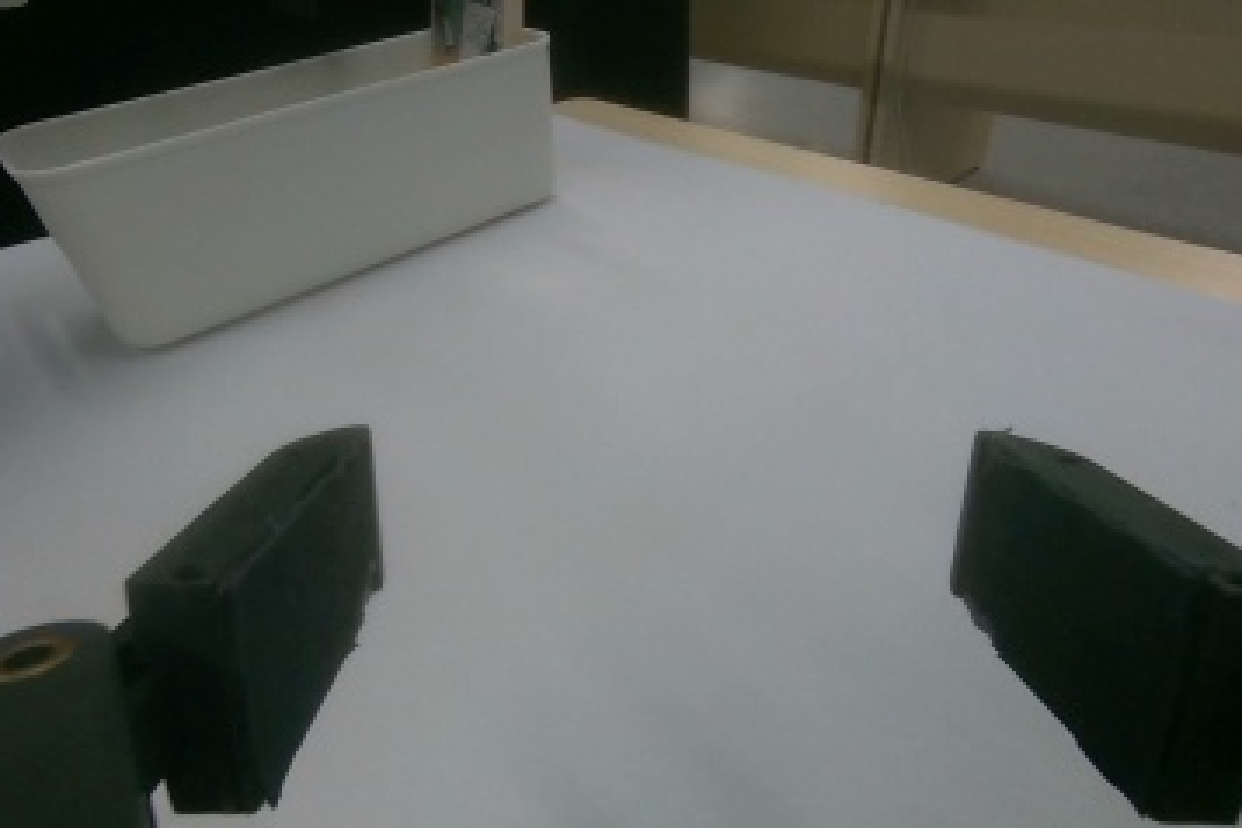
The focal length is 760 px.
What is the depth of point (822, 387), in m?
0.308
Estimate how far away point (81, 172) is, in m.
0.318
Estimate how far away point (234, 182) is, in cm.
35.5
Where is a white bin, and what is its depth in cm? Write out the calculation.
Pixel: (220, 193)
Edges: (60, 243), (547, 127)
Size in pixels = sqrt((547 - 60)^2 + (243 - 127)^2) = 501 px
Physical size ≈ 25.4 cm
Distance from the camera = focal length * physical size / size in pixels = 760 * 25.4 / 501 = 38.5 cm
